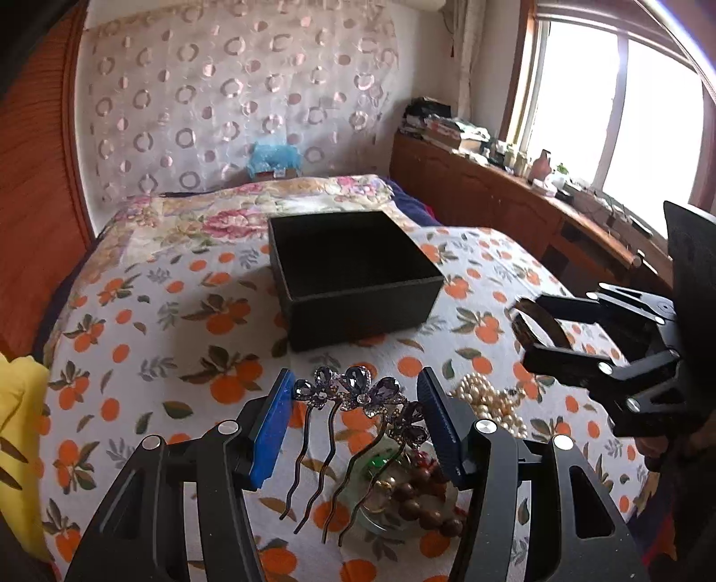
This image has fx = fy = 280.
- Is pixel 348,391 nearer the camera than pixel 298,117, or is it the reverse?
- Pixel 348,391.
- Tell me the distance from the camera to the jewelled hair comb. [cm]
- 11.3 centimeters.
- Who's closer to the camera, pixel 248,129 or pixel 121,273?
- Pixel 121,273.
- Check whether the camera can see an orange-print cover.
- Yes.
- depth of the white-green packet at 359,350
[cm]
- Can't see any white-green packet.
- What's the depth to the open black box? [cm]
- 29.1 centimeters.
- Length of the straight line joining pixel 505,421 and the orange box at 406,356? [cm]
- No orange box in this image.
